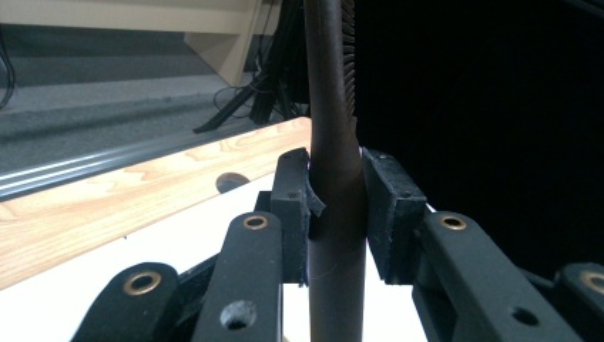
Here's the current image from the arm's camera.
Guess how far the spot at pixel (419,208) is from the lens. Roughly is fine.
8 cm
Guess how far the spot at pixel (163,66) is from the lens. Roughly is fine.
177 cm
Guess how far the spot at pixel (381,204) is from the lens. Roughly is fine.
9 cm
